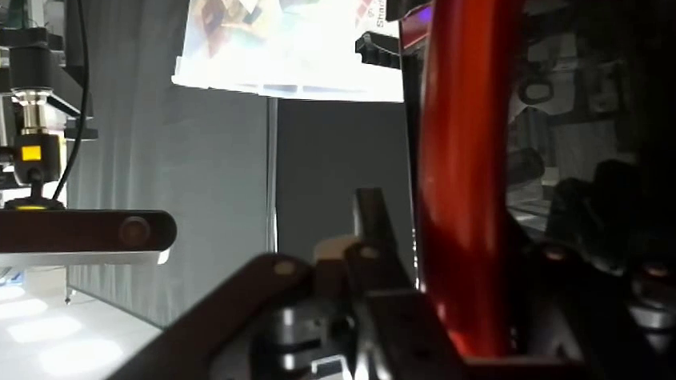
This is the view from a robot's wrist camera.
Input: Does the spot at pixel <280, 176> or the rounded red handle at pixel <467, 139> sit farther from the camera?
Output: The spot at pixel <280, 176>.
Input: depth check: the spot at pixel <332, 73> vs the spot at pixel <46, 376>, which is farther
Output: The spot at pixel <46, 376>.
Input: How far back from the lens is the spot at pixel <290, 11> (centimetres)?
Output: 81.5 cm.
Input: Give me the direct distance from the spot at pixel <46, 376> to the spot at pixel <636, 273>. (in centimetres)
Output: 369.8 cm.
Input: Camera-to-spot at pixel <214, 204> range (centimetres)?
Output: 150.7 cm.
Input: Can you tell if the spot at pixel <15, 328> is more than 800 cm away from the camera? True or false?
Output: False.
